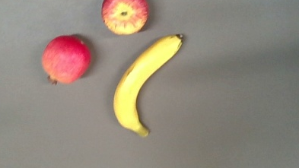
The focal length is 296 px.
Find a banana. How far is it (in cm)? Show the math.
Location: (141, 84)
Edges: (125, 128), (159, 39)
Size in pixels = sqrt((159 - 125)**2 + (128 - 39)**2) = 95 px
Physical size ~ 16.6 cm
Distance = focal length * physical size / size in pixels = 296 * 16.6 / 95 = 51.7 cm
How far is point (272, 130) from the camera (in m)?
0.523
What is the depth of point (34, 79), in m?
0.549
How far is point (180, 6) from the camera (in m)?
0.490
